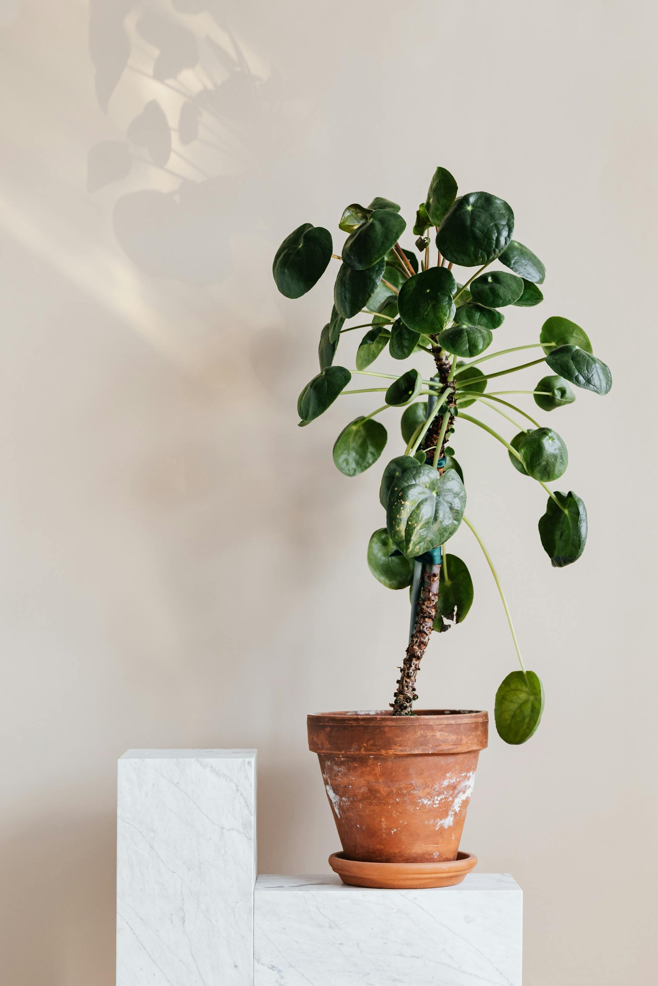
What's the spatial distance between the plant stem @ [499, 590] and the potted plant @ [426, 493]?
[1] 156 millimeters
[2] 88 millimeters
1
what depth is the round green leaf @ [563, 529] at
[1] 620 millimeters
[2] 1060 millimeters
2
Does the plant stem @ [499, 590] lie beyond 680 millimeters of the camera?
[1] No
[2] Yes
2
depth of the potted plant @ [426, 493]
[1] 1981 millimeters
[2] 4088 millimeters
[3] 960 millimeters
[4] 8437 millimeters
3
